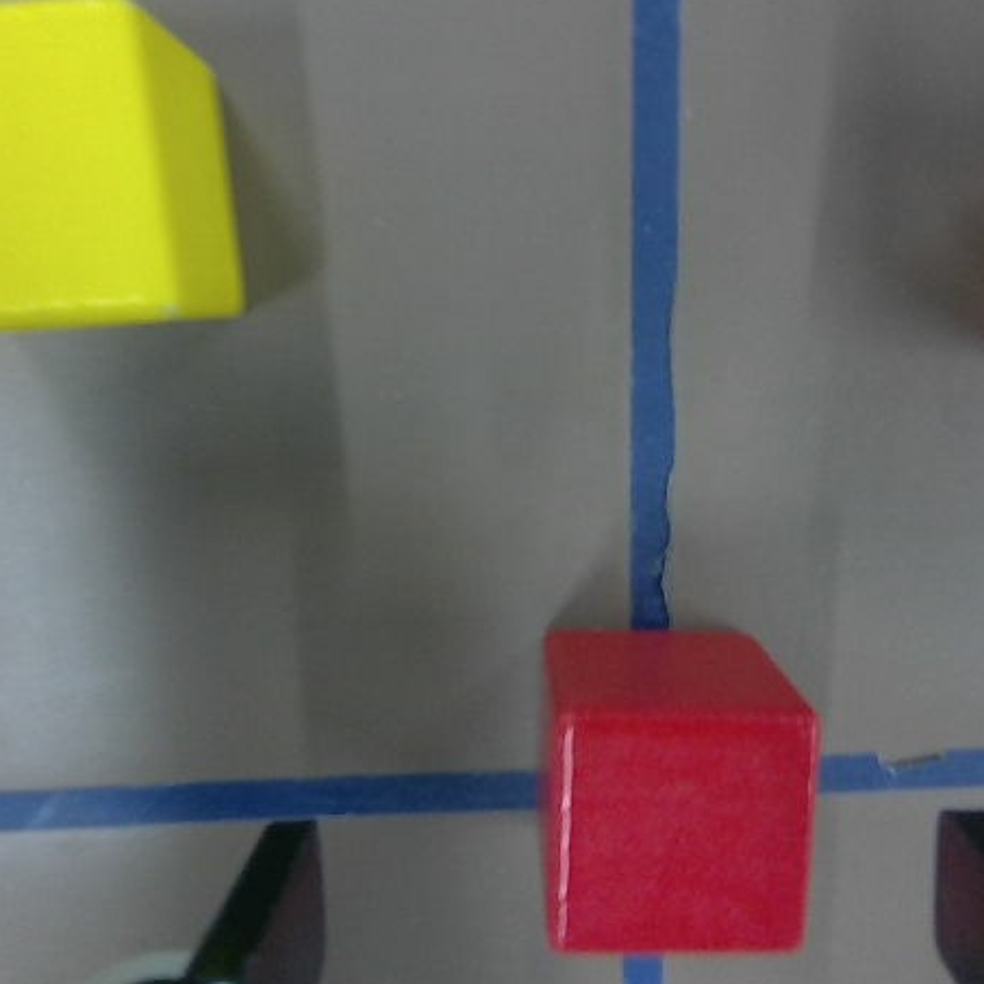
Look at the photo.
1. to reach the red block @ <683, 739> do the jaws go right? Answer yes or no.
yes
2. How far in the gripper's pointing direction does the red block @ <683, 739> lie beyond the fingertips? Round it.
about 1 inch
